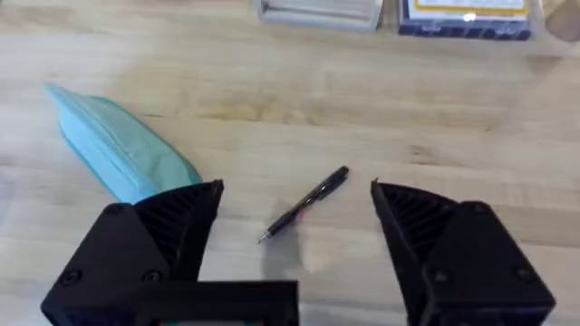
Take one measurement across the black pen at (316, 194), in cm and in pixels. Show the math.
Real size ~ 14.2 cm
Opposite edges: (258, 241), (348, 169)
Apparent size = sqrt((348 - 258)**2 + (241 - 169)**2) = 115 px
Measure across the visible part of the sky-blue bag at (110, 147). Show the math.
Real size ~ 8.3 cm
Opposite edges: (91, 170), (136, 118)
Apparent size = sqrt((136 - 91)**2 + (170 - 118)**2) = 69 px
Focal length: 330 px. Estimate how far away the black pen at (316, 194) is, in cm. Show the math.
Depth = focal length * real size / apparent size = 330 * 14.2 / 115 = 40.7 cm
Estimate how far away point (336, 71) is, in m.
0.483
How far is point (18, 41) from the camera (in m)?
0.517
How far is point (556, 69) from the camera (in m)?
0.472
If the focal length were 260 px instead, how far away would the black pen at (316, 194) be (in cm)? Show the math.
Depth = focal length * real size / apparent size = 260 * 14.2 / 115 = 32.1 cm
